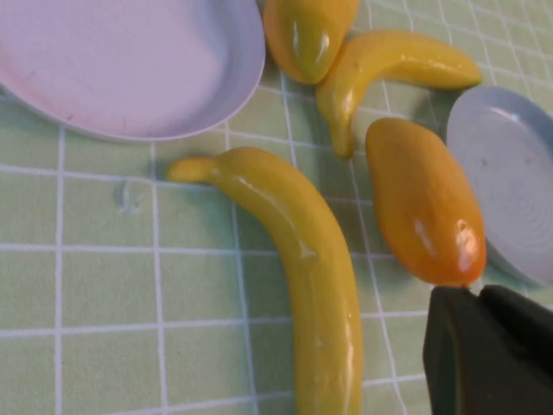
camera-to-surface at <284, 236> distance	0.288 metres
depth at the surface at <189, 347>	0.268 metres
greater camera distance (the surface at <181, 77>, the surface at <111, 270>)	The surface at <181, 77>
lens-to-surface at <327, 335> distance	0.268 metres
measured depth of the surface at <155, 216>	0.286 metres
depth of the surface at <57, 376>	0.237 metres
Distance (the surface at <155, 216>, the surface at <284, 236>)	0.072 metres
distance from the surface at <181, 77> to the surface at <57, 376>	0.187 metres
